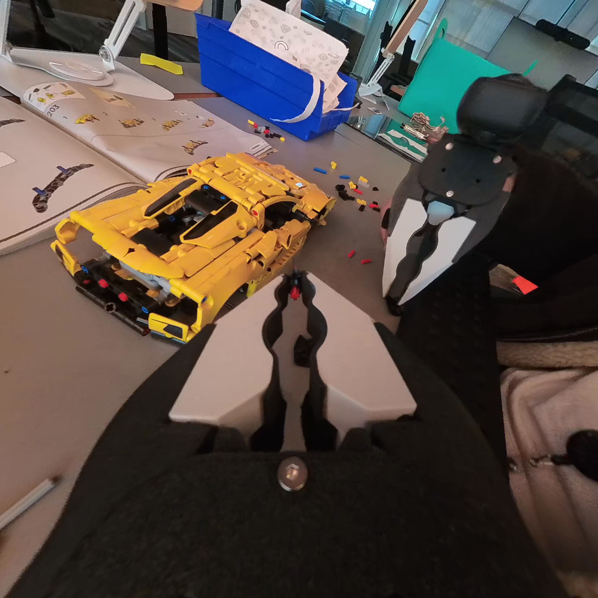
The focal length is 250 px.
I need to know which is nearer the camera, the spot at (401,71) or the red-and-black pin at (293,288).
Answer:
The red-and-black pin at (293,288)
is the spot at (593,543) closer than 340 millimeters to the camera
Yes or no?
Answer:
Yes
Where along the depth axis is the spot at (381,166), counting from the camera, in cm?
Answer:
Around 57.6 centimeters
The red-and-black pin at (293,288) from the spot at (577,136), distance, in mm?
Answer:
Around 1411 millimeters
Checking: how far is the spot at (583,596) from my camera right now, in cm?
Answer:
Around 14.9 centimeters
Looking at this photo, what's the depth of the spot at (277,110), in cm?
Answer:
Around 50.0 centimeters
